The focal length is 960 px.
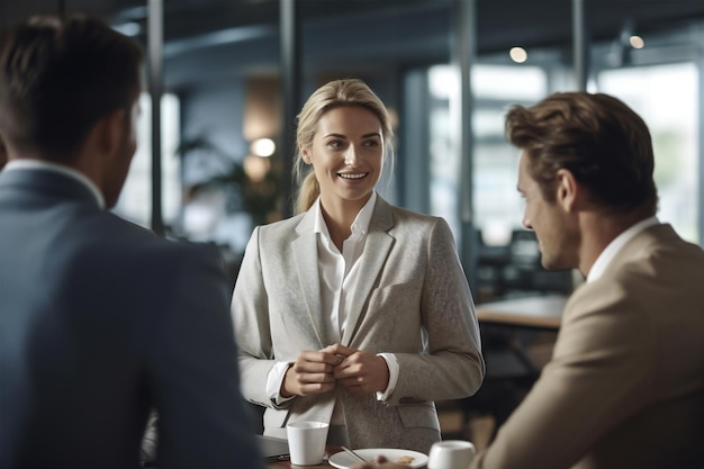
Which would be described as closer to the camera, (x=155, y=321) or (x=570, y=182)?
(x=155, y=321)

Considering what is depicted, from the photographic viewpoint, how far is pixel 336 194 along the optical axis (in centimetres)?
254

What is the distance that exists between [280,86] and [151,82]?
852 millimetres

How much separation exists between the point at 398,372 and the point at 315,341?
0.81 ft

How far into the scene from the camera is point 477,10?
687 centimetres

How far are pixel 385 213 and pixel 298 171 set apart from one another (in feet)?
1.17

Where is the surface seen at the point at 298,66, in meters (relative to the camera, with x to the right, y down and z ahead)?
(-0.35, -1.10, 6.31)

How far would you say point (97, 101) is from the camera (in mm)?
1287

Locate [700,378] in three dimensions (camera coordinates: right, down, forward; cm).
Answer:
(62, 26, 172)

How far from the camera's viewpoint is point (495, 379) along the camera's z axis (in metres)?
5.75

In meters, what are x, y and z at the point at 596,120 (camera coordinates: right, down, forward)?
(0.44, -0.21, 1.74)

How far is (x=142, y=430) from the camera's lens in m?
1.30

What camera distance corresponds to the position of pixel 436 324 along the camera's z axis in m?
2.47

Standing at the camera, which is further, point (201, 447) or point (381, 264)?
point (381, 264)

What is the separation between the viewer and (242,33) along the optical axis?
676 cm

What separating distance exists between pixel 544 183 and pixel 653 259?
0.25 metres

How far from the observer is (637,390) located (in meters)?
1.63

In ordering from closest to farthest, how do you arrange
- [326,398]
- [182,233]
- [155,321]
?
[155,321] < [326,398] < [182,233]

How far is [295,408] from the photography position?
245cm

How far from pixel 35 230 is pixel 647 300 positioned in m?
0.99

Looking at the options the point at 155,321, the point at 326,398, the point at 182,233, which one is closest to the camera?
the point at 155,321

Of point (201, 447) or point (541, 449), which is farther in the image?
point (541, 449)

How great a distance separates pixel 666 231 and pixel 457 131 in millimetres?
5069
